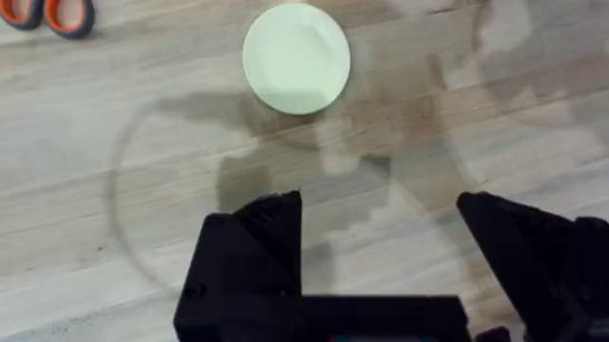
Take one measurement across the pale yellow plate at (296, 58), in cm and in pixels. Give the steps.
Physical size ≈ 11.6 cm
Opposite edges: (242, 58), (350, 58)
Apparent size = 350 − 242 = 108 px
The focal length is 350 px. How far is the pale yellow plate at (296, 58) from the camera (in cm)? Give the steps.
Depth = focal length × physical size ÷ apparent size = 350 × 11.6 ÷ 108 = 37.6 cm
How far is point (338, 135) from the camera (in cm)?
39.1
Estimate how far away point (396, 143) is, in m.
0.404
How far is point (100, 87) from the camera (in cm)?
34.2
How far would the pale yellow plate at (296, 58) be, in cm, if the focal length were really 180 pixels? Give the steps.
Depth = focal length × physical size ÷ apparent size = 180 × 11.6 ÷ 108 = 19.3 cm
